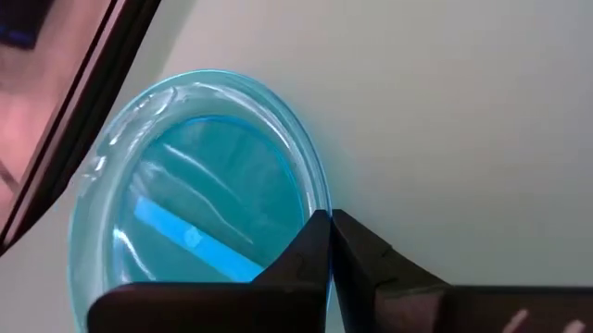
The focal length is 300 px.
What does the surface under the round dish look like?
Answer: It is a plain, smooth, pale grey or off-white surface with a dark edge.
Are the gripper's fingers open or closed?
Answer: They look closed.
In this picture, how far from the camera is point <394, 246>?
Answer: About 120 mm
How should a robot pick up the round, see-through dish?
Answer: It should grip the dish gently by its rim and keep it level so that nothing slides out.
